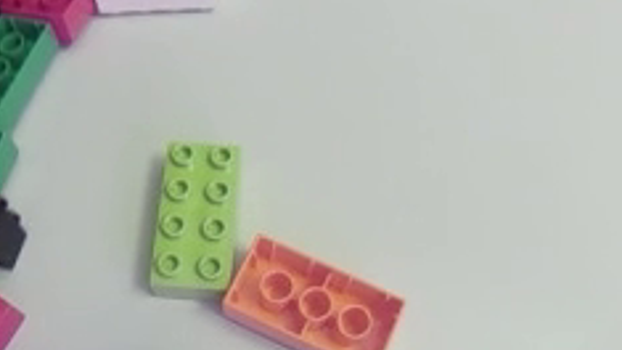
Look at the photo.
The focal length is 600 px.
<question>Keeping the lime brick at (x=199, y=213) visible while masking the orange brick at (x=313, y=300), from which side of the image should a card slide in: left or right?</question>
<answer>Right.</answer>
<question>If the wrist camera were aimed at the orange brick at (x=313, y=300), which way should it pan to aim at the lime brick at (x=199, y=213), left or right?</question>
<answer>Left.</answer>
